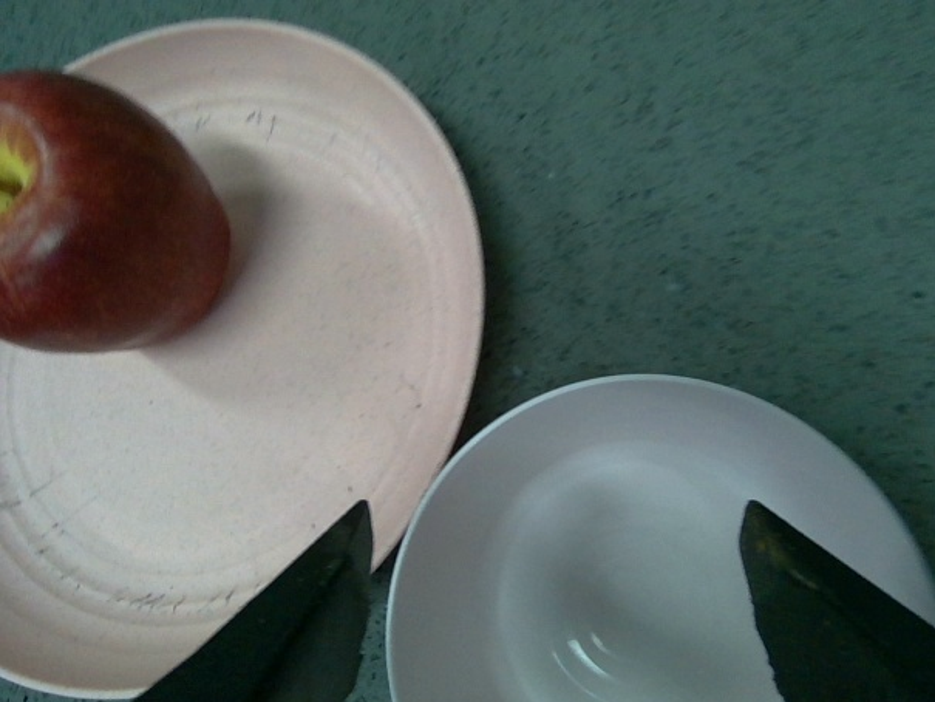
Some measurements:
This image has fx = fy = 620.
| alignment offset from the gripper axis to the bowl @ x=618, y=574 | right: 2.8 centimetres, down: 6.8 centimetres |
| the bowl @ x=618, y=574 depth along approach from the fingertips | 5.0 centimetres |
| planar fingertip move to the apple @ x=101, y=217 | left: 11.2 centimetres, up: 2.6 centimetres |
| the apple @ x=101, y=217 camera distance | 16.0 centimetres |
